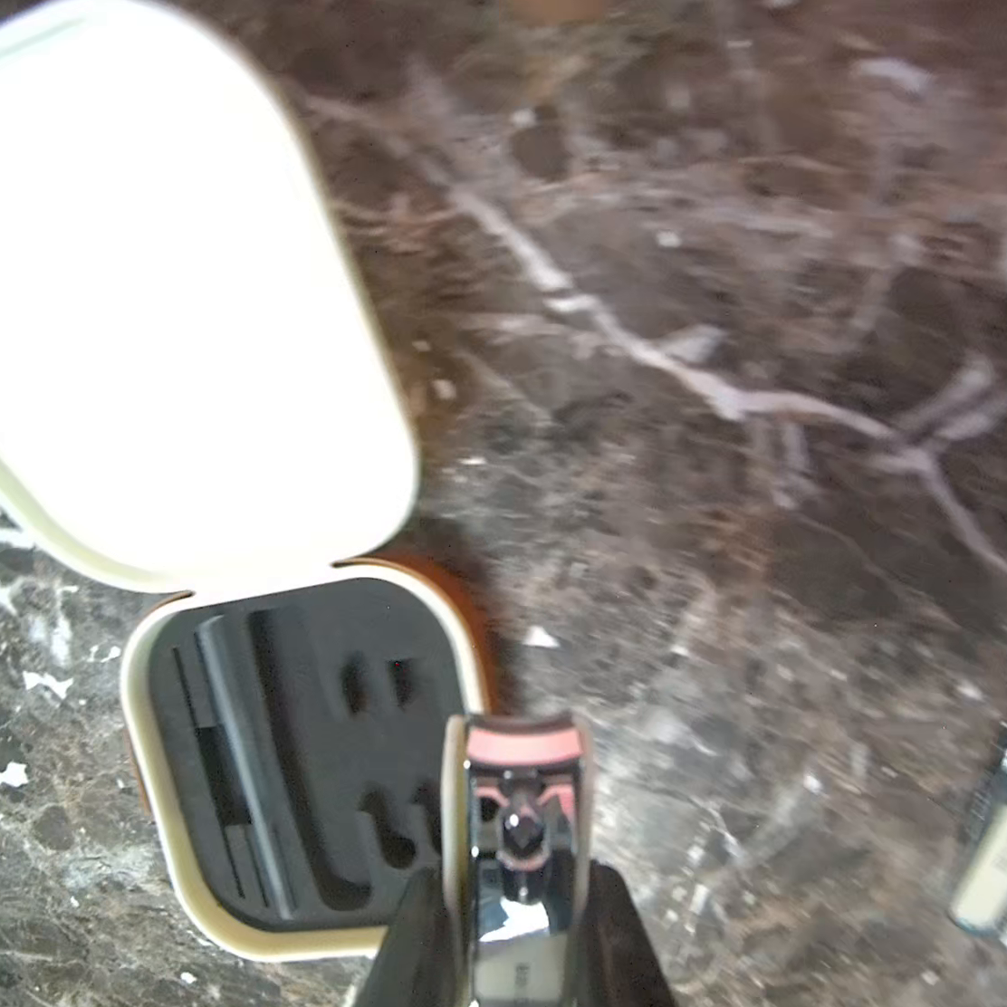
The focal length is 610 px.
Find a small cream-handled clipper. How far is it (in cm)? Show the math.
Pixel: (516, 787)
Edge pixels: (447, 899), (585, 899)
Size in the image = 585 − 447 = 138 px
True size ≈ 1.8 cm
Depth = focal length × true size / size in the image = 610 × 1.8 / 138 = 8.0 cm
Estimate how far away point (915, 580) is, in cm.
15.6
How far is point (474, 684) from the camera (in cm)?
16.2
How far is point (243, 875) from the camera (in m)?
0.189
